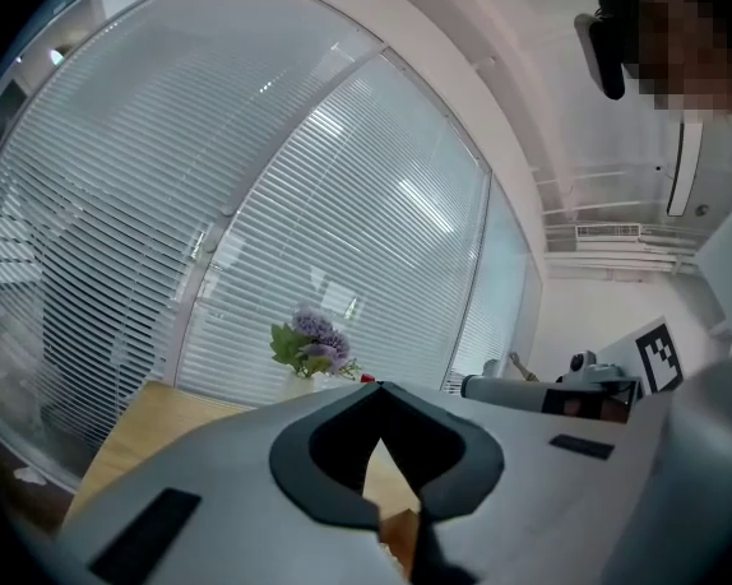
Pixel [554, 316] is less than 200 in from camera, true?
Yes.
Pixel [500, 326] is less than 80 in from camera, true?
Yes.
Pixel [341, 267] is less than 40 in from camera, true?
Yes.
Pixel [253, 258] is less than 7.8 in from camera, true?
No.
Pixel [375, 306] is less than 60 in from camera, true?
Yes.
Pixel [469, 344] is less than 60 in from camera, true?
Yes.
